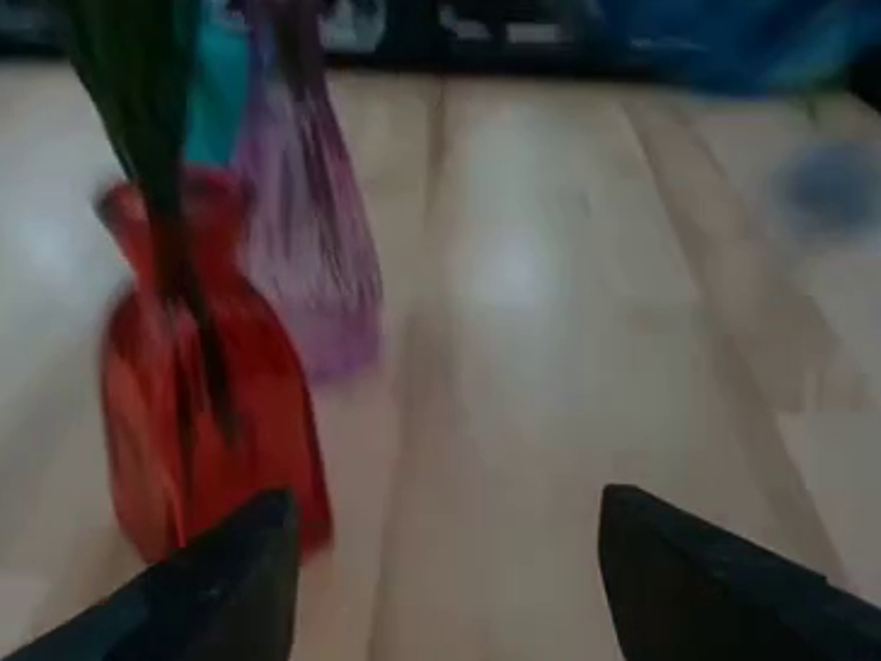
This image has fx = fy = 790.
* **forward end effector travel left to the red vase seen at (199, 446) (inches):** 3.4
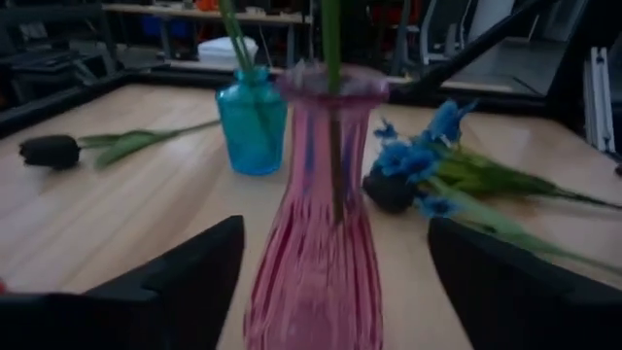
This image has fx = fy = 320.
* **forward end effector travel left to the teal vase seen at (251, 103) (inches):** 7.6
